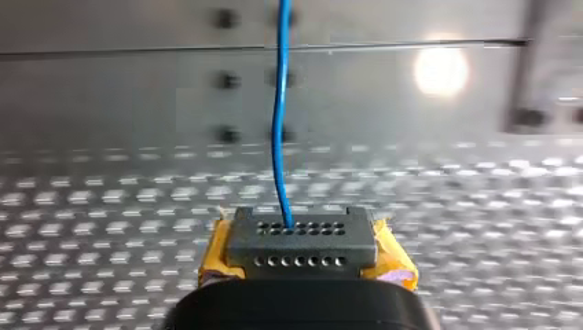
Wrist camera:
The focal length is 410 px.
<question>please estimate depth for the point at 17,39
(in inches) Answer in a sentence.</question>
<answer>The image puts the point at 17,39 at a depth of 8.6 inches.</answer>
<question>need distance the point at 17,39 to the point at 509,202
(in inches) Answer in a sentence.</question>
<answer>Measured in 3D, the distance from the point at 17,39 to the point at 509,202 is 11.5 inches.</answer>
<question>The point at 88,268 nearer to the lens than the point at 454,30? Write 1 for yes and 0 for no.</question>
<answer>0</answer>
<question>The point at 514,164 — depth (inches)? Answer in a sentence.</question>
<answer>The range from the camera to the point at 514,164 is 9.6 inches.</answer>
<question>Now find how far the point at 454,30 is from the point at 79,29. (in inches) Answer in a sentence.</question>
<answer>The point at 454,30 lies at a distance from the point at 79,29 of about 7.8 inches.</answer>
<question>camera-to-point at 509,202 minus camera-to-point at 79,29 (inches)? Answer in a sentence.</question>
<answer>The camera's distance to the point at 509,202 is greater than its distance to the point at 79,29 by 1.3 inches.</answer>
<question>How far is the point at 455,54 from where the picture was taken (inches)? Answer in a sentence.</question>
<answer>From where the picture was taken, the point at 455,54 is about 8.8 inches away.</answer>
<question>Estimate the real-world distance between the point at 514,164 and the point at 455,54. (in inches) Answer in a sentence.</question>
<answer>Measured in 3D, the distance from the point at 514,164 to the point at 455,54 is 3.0 inches.</answer>
